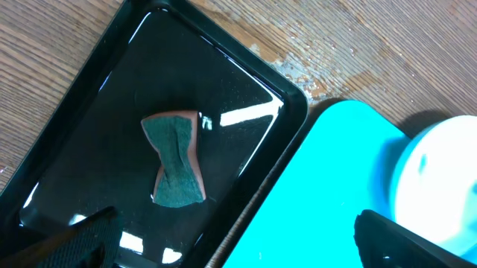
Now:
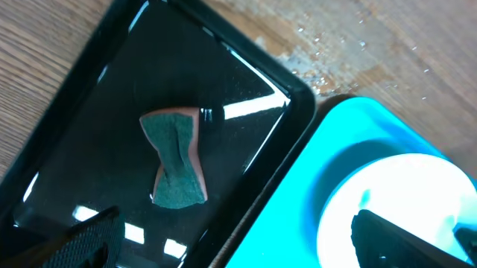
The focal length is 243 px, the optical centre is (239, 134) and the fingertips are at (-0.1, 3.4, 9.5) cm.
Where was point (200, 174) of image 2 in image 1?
[198, 175]
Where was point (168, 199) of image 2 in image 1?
[168, 198]
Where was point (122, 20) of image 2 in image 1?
[125, 29]
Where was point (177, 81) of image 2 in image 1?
[176, 86]
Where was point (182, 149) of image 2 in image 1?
[182, 150]
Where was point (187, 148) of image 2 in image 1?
[186, 149]
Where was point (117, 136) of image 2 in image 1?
[119, 139]
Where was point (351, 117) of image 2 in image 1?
[343, 120]
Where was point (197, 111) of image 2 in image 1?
[195, 114]
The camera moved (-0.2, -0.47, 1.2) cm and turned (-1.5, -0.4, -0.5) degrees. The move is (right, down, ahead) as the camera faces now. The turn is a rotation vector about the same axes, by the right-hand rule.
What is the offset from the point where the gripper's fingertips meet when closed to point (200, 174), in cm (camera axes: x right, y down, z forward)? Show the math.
Same point in image 1: (198, 175)
Lens distortion: small
With the camera's turn undone = (198, 175) rotated by (1.5, 0.4, 0.5) degrees = (200, 168)
Parallax in y = 168 − 174 = -6 px, too small to triangulate
Depth ≈ 23.5 cm
Right of the camera = (x − centre x) × depth / focal length = (200 − 239) × 23.5 / 243 = -3.8 cm
Down from the camera = (y − centre y) × depth / focal length = (174 − 134) × 23.5 / 243 = 3.9 cm
Offset = (right, down, depth) − fingertips = (-3.8, 3.9, 23.5) − (-0.1, 3.4, 9.5) = (-3.7, 0.5, 14.0) cm
Between the fingers? no
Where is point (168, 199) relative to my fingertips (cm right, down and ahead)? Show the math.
Same point in image 1: (168, 198)
Lens distortion: small
With the camera's turn undone = (168, 198) rotated by (1.5, 0.4, 0.5) degrees = (170, 191)
Parallax in y = 191 − 199 = -8 px, too small to triangulate
Depth ≈ 22.2 cm
Right of the camera = (x − centre x) × depth / focal length = (168 − 239) × 22.2 / 243 = -6.5 cm
Down from the camera = (y − centre y) × depth / focal length = (199 − 134) × 22.2 / 243 = 5.9 cm
Offset = (right, down, depth) − fingertips = (-6.5, 5.9, 22.2) − (-0.1, 3.4, 9.5) = (-6.4, 2.5, 12.7) cm
Between the fingers? no
